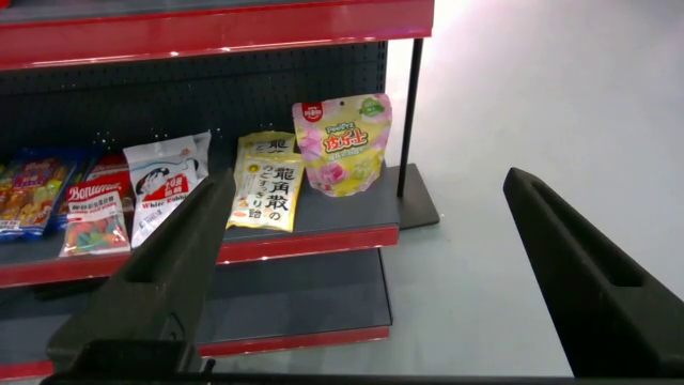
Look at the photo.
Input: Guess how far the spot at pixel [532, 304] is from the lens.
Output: It's 42.6 inches away.
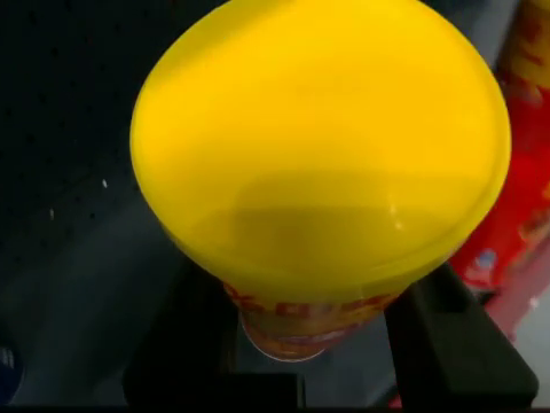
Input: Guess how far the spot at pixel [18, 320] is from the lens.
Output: It's 12.8 inches away.
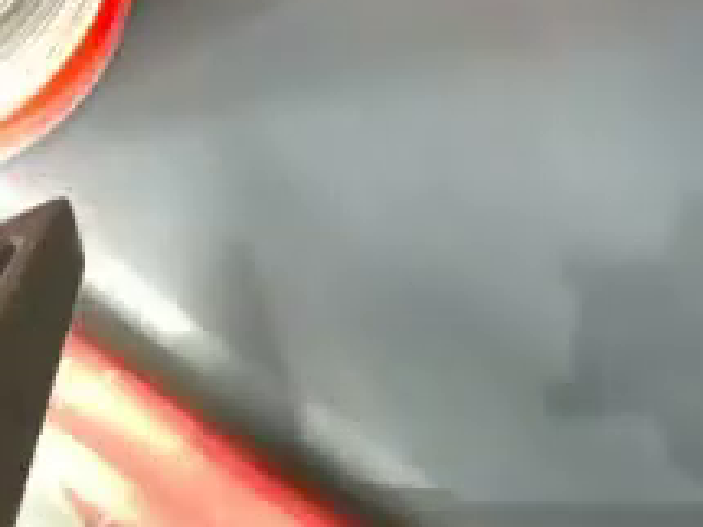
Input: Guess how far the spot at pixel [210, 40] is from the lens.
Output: It's 6.9 inches away.
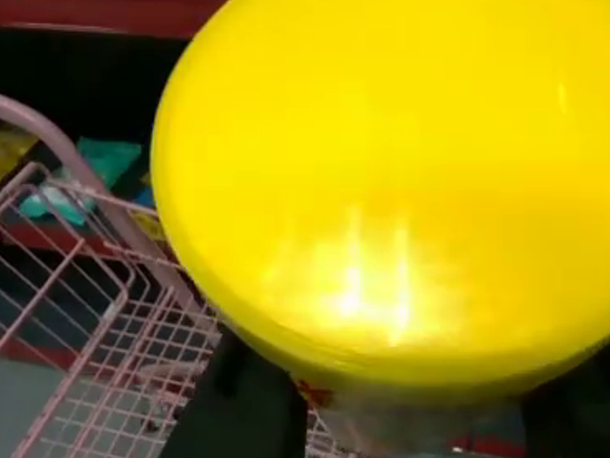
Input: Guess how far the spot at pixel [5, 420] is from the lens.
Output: It's 51.3 inches away.
